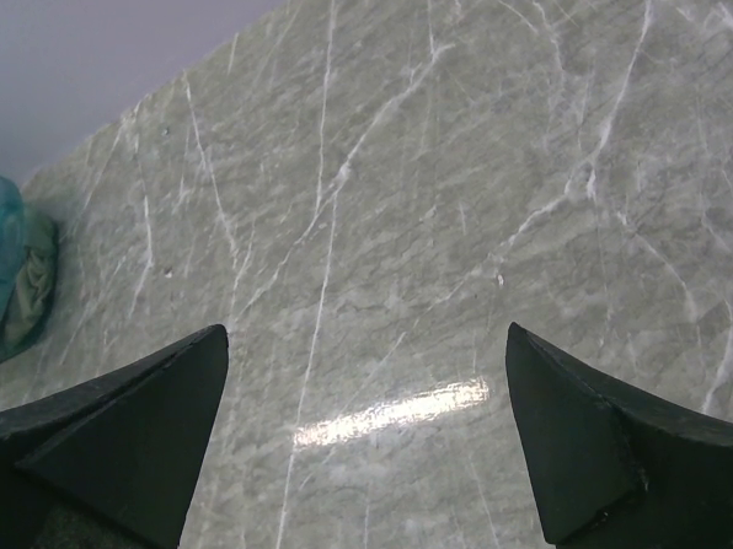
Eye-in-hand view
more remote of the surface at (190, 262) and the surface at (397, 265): surface at (190, 262)
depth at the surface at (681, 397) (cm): 27.4
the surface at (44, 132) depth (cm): 70.2
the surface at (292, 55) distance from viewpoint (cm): 53.5
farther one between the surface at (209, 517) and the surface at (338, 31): surface at (338, 31)
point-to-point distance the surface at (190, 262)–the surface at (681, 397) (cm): 45.6
